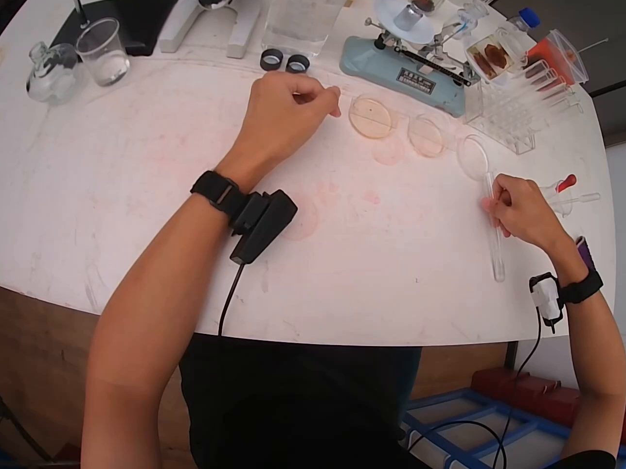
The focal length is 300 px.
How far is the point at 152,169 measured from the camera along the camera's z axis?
27.4 cm

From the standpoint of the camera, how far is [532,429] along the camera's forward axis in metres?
0.682

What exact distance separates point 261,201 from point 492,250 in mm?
331

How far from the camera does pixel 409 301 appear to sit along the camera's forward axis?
1.088 ft

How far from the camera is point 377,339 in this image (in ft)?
1.039

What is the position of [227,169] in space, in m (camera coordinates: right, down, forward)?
(-0.072, -0.054, 0.240)

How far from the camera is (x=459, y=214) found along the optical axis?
0.367 m

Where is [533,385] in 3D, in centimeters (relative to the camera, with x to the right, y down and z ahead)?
(102.6, 70.6, 98.7)

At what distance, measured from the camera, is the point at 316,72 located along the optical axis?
0.338 meters

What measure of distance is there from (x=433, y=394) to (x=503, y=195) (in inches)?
48.33

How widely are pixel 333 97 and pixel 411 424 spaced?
113.6cm

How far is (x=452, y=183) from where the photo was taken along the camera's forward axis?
370 millimetres

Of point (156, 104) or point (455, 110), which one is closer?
point (156, 104)

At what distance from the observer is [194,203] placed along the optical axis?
0.231 metres

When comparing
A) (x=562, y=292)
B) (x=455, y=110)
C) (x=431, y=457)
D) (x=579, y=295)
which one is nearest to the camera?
(x=579, y=295)

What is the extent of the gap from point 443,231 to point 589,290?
212mm

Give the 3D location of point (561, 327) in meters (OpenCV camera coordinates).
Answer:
(0.334, 0.123, 0.287)

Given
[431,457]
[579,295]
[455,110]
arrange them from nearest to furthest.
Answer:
[579,295], [455,110], [431,457]

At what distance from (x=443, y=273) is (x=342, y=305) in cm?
14.0

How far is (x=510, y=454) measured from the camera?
0.577m

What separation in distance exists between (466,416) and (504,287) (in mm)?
907

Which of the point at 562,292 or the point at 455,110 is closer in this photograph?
the point at 562,292
